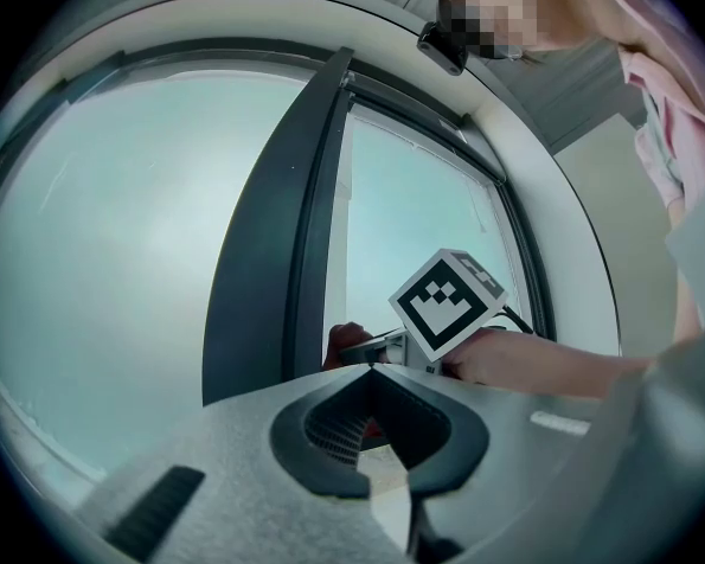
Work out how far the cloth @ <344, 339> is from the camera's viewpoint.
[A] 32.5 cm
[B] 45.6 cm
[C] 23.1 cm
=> [C] 23.1 cm
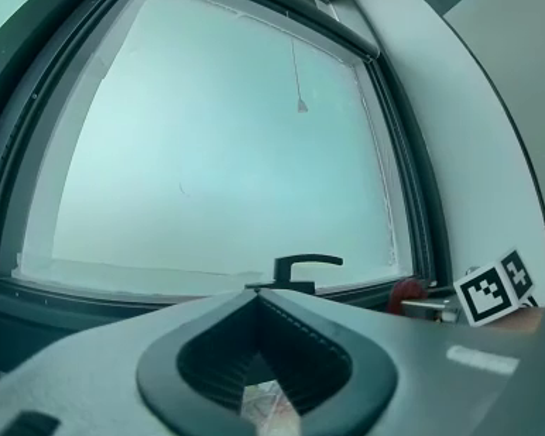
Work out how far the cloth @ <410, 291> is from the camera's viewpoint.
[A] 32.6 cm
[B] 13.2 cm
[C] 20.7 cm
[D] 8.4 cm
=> [A] 32.6 cm
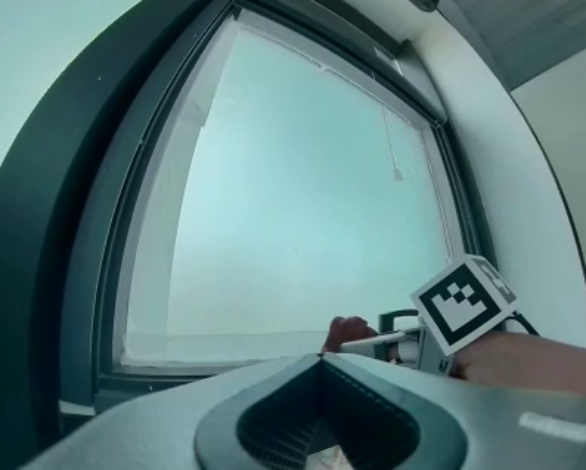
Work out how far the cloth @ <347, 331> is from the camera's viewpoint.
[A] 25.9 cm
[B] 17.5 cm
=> [A] 25.9 cm
